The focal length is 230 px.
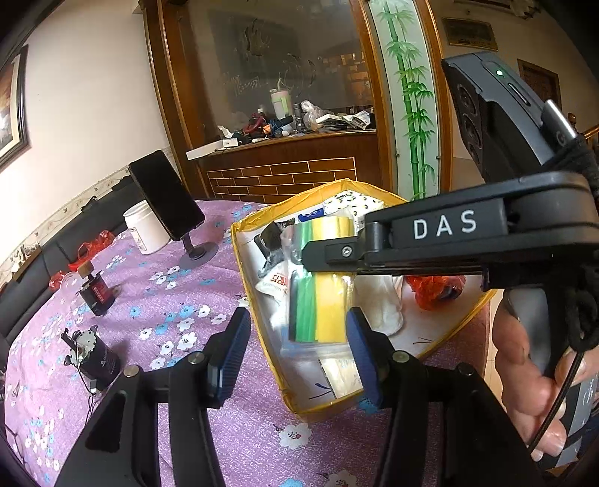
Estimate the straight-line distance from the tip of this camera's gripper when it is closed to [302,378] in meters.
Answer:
0.08

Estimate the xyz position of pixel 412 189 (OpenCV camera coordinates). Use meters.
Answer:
(0.529, -0.291, 0.949)

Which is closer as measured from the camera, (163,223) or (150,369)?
(150,369)

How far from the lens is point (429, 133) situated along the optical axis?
29.84 inches

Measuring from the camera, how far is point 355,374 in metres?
0.14

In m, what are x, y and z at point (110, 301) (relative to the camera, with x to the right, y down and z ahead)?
(-0.337, 0.087, 0.303)

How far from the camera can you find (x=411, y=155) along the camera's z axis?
86.1cm

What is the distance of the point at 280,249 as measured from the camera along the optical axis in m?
0.27

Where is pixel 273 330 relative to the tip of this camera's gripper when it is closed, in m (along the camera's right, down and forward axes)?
(-0.024, 0.040, 0.081)

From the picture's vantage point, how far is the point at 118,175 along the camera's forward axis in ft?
4.18

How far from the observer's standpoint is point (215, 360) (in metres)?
0.08

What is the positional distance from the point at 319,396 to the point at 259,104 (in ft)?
4.48

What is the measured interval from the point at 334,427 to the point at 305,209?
1.097 ft

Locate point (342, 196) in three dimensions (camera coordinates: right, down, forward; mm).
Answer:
(63, -80, 317)

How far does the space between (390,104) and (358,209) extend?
0.79 m

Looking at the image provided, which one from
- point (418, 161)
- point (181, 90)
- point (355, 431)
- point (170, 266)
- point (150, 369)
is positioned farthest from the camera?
point (181, 90)

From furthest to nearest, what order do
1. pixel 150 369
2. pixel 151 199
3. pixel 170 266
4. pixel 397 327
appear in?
pixel 170 266, pixel 151 199, pixel 150 369, pixel 397 327

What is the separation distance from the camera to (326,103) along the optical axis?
0.92 m

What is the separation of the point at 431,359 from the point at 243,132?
1.31 metres

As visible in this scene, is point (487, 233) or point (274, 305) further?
point (274, 305)

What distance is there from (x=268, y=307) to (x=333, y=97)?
102.1 cm

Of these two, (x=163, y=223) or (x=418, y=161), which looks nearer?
(x=163, y=223)

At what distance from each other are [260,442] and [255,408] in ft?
0.11

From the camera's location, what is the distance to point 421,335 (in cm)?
17.4

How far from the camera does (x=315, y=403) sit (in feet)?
0.50

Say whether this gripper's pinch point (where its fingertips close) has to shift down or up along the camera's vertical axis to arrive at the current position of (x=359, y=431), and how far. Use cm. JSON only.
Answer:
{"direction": "down", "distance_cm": 9.5}

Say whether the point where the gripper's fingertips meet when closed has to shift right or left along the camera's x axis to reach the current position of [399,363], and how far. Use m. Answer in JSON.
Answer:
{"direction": "right", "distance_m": 0.037}
